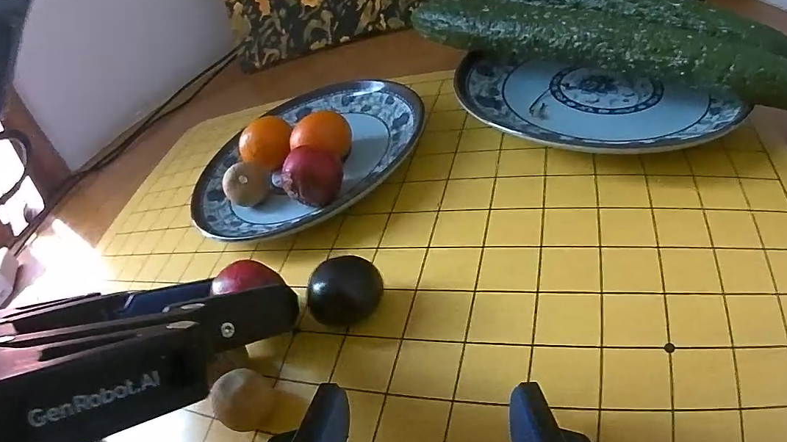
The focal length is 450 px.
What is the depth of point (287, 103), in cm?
29.3
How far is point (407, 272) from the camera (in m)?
0.184
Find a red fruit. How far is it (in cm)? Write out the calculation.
Position in the image: (310, 177)
Opposite edges: (302, 203), (320, 149)
Apparent span = √((320 − 302)² + (203 − 149)²) = 57 px
True span ≈ 2.7 cm
Depth = focal length × true span ÷ apparent span = 450 × 2.7 ÷ 57 = 21.3 cm
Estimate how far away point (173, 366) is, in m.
0.086
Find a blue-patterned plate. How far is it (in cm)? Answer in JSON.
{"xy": [383, 111], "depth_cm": 26.5}
